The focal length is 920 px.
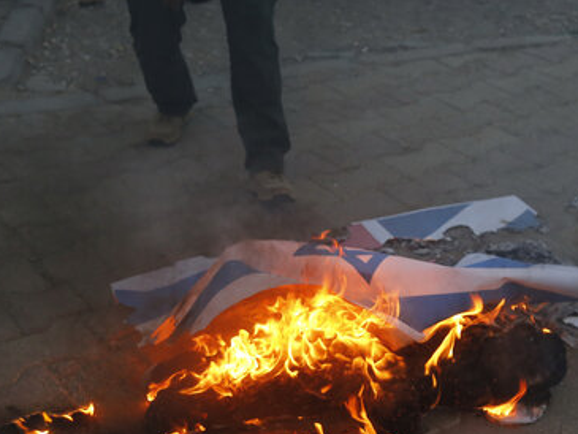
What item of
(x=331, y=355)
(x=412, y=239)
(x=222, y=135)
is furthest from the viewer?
(x=222, y=135)

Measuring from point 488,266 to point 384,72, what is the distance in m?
2.92

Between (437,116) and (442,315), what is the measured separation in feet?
8.59

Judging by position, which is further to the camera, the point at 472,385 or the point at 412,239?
the point at 412,239

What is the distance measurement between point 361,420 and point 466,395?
394 millimetres

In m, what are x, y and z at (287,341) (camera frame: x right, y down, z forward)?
(-0.01, 0.43, 3.16)

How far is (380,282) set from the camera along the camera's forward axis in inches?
135

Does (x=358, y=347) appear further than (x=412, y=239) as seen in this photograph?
No

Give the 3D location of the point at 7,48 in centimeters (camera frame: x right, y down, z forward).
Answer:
(-193, -116, 631)

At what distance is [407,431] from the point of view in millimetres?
2989

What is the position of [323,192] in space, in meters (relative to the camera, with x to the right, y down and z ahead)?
(0.18, -0.13, 4.76)

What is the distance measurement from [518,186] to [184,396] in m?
2.57

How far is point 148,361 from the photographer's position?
338 centimetres

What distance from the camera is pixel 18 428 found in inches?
118

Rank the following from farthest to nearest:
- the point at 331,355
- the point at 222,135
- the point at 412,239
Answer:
the point at 222,135, the point at 412,239, the point at 331,355

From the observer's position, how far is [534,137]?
555 centimetres

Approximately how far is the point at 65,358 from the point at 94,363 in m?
0.11

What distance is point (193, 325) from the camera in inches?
133

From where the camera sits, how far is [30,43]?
21.2 feet

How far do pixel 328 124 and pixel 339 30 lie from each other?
202cm

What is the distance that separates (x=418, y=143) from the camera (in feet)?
17.7

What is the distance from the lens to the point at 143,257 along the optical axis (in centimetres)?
407

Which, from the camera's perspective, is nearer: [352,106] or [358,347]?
[358,347]
